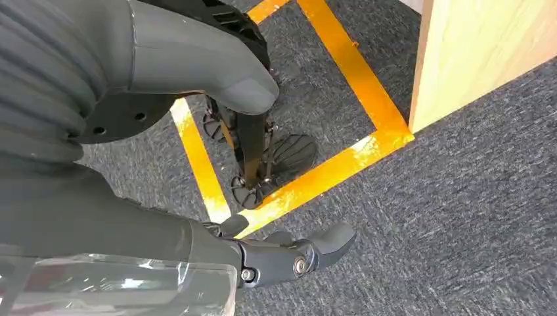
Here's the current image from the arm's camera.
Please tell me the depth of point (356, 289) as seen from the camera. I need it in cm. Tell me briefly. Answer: The distance between the lens and point (356, 289) is 58.4 centimetres.
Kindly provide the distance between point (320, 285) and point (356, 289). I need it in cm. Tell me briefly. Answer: Taking depth into account, point (320, 285) and point (356, 289) are 7.7 centimetres apart.
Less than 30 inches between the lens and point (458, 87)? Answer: yep
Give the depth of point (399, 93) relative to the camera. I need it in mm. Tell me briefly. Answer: Point (399, 93) sits 644 millimetres from the camera.
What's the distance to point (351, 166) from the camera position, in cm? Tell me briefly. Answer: The camera sees point (351, 166) at a depth of 64.5 centimetres.
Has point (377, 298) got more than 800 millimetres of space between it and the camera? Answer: nope
